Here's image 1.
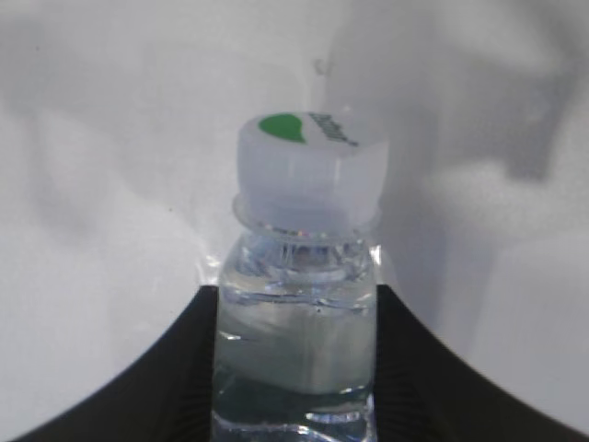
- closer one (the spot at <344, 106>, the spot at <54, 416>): the spot at <344, 106>
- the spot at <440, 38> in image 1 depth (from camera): 0.11 m
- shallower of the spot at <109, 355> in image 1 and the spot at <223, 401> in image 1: the spot at <223, 401> in image 1
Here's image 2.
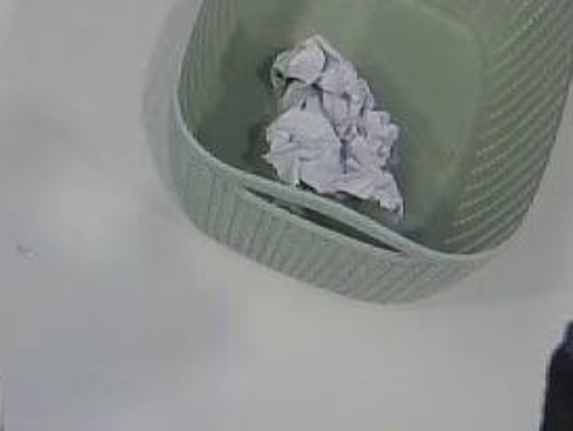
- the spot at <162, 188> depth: 0.47 m
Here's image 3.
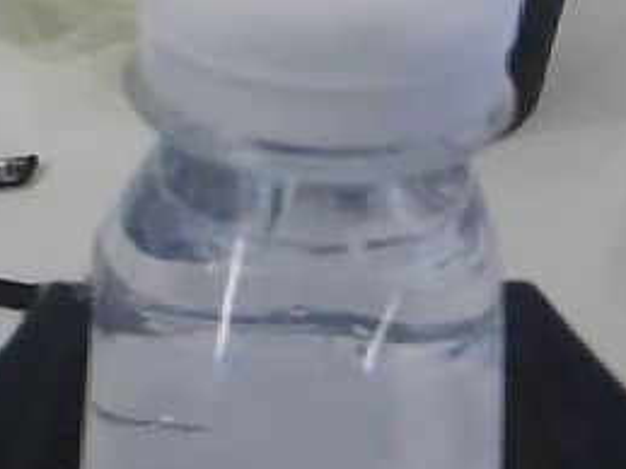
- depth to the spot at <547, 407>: 0.09 m
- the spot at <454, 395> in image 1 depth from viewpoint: 0.07 m
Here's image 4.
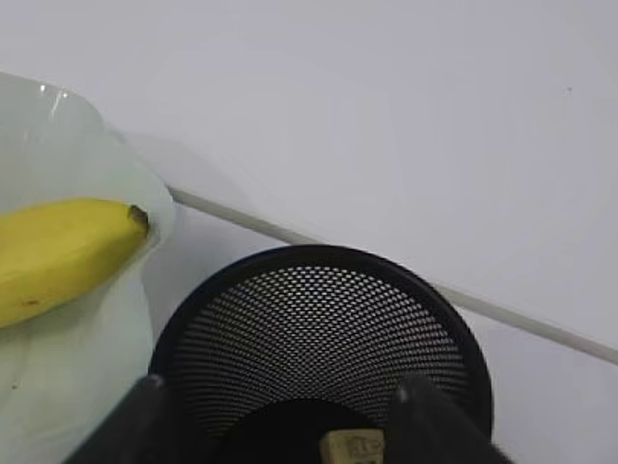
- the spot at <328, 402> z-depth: 0.28 m
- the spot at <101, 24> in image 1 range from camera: 0.12 m
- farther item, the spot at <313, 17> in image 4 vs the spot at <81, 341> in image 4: the spot at <313, 17> in image 4
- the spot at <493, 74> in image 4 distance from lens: 0.41 m
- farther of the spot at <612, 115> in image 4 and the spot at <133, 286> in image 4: the spot at <612, 115> in image 4
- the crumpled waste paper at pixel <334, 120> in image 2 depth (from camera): 0.46 m
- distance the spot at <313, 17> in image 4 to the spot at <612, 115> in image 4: 0.17 m
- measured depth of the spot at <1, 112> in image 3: 0.53 m
